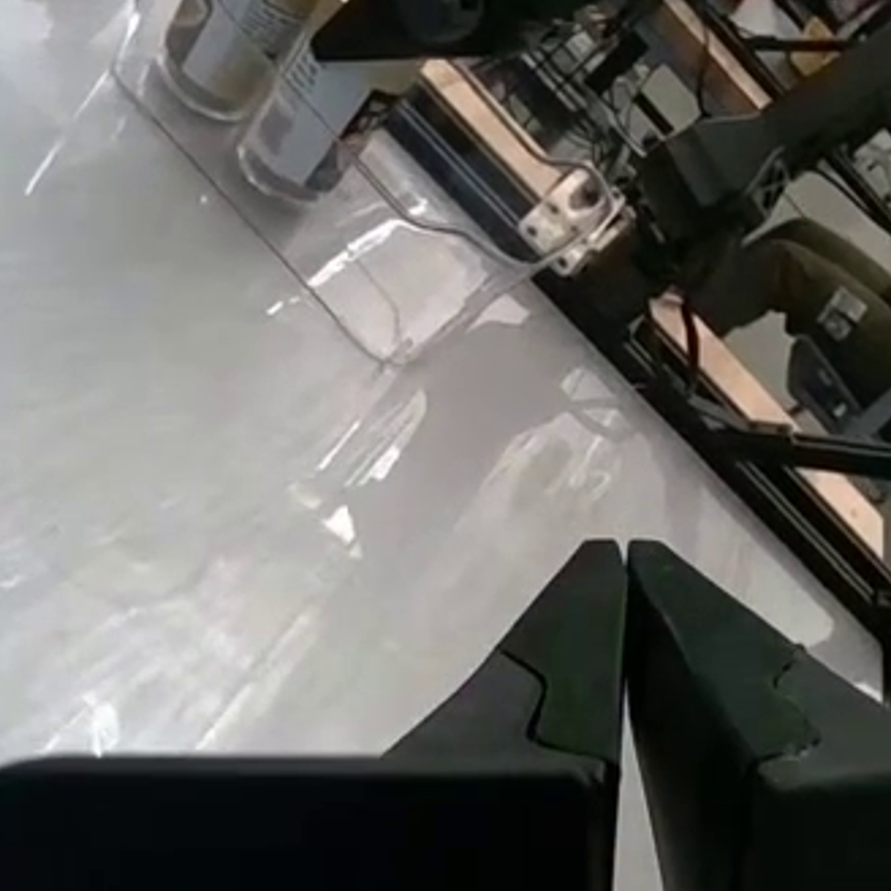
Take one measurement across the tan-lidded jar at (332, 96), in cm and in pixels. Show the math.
True size ≈ 5.6 cm
Edge pixels: (284, 67), (379, 125)
Size in the image = √((379 - 284)² + (125 - 67)²) = 111 px
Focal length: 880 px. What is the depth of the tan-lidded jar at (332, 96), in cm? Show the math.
Depth = focal length × true size / size in the image = 880 × 5.6 / 111 = 44.4 cm
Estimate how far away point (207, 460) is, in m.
0.38
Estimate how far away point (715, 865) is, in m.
0.07
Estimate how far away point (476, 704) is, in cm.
6.5
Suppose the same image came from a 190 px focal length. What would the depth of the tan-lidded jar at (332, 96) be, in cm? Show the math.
Depth = focal length × true size / size in the image = 190 × 5.6 / 111 = 9.6 cm
